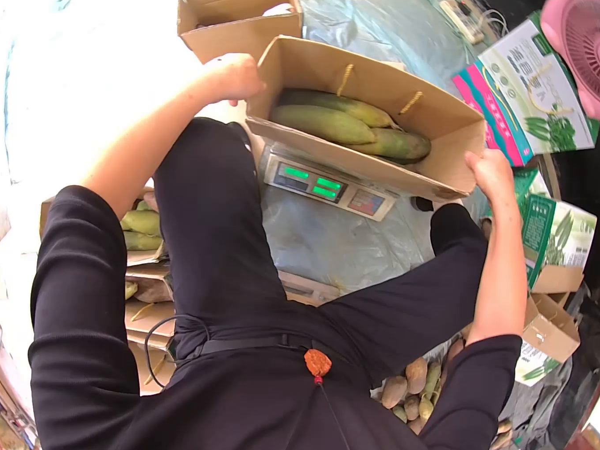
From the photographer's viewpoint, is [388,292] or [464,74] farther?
[464,74]

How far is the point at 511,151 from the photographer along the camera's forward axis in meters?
0.62

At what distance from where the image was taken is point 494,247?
292mm

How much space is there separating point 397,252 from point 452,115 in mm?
441

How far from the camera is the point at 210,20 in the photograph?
490mm

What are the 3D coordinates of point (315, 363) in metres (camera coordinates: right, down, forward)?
(0.022, 0.158, 0.283)

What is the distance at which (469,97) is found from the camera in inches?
26.55

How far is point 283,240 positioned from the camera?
2.362 feet

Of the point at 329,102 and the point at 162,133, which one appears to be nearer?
the point at 162,133

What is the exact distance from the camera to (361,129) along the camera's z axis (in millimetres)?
460

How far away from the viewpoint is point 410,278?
410 mm

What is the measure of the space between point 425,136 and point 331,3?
1.775ft

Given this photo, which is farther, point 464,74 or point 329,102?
point 464,74

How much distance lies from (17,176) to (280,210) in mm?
1117

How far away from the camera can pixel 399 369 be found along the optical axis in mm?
408

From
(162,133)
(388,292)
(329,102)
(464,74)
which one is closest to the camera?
(162,133)

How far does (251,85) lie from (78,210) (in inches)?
9.42

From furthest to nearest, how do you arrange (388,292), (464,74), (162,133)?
(464,74) → (388,292) → (162,133)

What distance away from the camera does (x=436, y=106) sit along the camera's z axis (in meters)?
0.39

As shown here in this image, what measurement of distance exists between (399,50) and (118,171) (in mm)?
825

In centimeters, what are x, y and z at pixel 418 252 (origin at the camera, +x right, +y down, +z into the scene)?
(35.9, 8.3, 76.0)

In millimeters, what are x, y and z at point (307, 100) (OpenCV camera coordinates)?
(20, -247, 501)

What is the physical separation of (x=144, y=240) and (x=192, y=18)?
1.905ft
